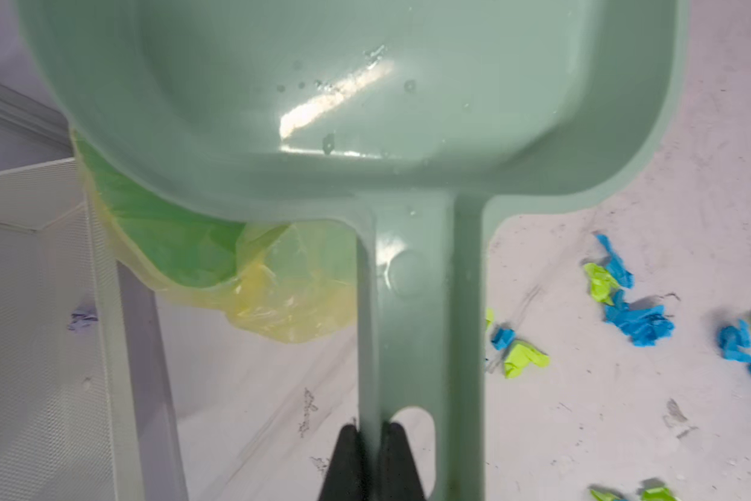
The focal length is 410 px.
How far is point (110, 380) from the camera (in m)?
0.323
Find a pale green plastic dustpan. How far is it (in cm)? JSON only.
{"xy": [382, 47], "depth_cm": 10.6}
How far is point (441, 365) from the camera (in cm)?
9.0
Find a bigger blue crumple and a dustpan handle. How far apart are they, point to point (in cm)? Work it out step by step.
Bigger blue crumple: pixel (643, 323), depth: about 36.7 cm
Dustpan handle: pixel (422, 256), depth: about 8.7 cm
Difference in the image plane: about 24.7 cm
Depth difference = 36.7 - 8.7 = 28.0 cm
Distance = sqrt(difference in the image plane^2 + depth difference^2) = sqrt(24.7^2 + 28.0^2) = 37.3 cm
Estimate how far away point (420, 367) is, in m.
0.089
